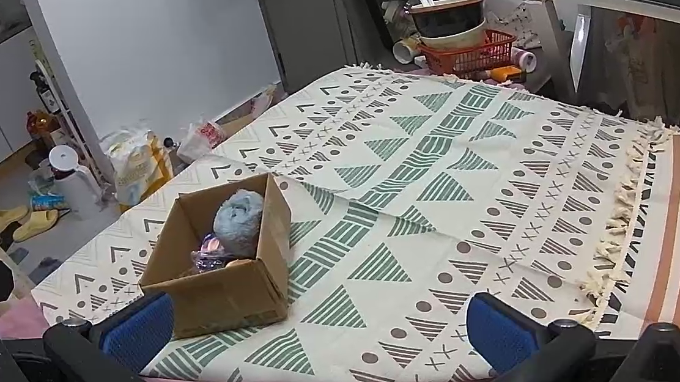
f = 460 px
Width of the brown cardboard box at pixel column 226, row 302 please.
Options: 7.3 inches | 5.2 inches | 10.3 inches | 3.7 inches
7.3 inches
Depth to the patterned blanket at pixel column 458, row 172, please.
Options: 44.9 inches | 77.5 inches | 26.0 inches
26.0 inches
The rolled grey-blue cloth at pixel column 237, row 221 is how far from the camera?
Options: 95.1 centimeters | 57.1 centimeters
57.1 centimeters
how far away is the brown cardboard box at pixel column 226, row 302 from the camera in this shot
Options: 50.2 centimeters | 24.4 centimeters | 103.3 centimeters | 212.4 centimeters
50.2 centimeters
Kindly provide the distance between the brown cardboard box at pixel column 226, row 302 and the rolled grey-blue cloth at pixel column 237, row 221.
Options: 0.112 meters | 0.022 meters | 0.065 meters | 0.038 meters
0.112 meters
